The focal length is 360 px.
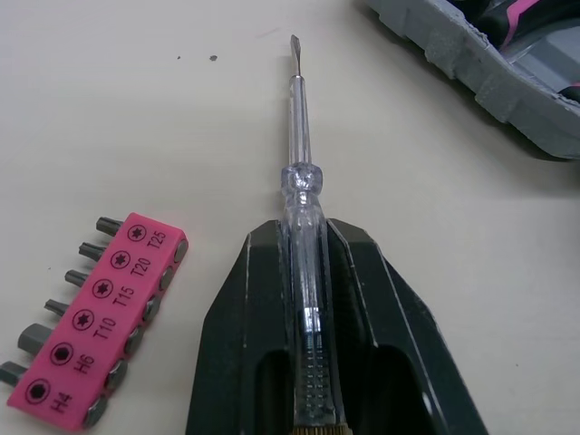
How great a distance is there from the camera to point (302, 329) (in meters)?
0.08

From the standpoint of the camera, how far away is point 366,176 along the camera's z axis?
0.11 metres

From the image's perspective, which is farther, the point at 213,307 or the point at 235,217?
the point at 235,217

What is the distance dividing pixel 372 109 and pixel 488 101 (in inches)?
1.57

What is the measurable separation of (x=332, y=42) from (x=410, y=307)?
0.364 feet

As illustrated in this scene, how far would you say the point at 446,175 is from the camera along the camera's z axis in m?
0.11

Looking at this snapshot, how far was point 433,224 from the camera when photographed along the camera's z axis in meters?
0.10

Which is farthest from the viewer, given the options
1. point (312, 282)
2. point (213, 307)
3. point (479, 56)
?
point (479, 56)

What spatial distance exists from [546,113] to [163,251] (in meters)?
0.12

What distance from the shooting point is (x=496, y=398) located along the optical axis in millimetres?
84

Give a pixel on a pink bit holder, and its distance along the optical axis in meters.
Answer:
(95,314), 0.086 meters

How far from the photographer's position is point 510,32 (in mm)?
117

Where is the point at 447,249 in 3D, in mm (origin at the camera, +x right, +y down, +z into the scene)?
(45, 9, 99)

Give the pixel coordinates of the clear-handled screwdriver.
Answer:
(299, 182)

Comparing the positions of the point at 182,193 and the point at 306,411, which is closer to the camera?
the point at 306,411

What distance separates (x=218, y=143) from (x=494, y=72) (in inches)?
3.63

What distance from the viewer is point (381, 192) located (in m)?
0.11

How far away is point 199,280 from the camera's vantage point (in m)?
0.09

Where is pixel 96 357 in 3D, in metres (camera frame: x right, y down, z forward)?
(-0.045, 0.033, 0.081)
